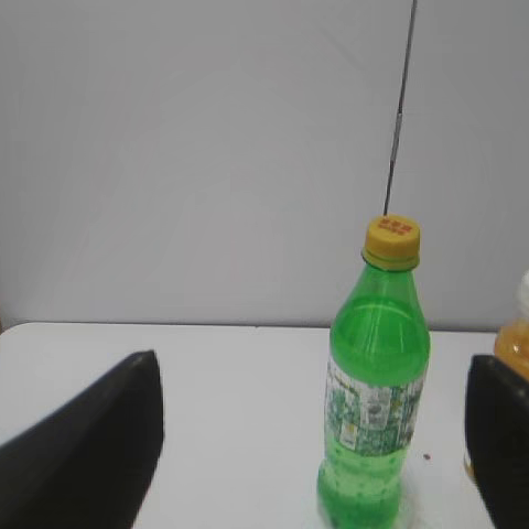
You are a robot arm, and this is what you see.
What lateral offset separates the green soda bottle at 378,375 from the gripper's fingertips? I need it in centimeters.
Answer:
right by 3.7 centimeters
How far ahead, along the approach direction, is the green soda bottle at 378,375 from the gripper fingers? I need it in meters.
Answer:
0.149 meters
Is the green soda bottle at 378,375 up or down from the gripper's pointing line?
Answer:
down
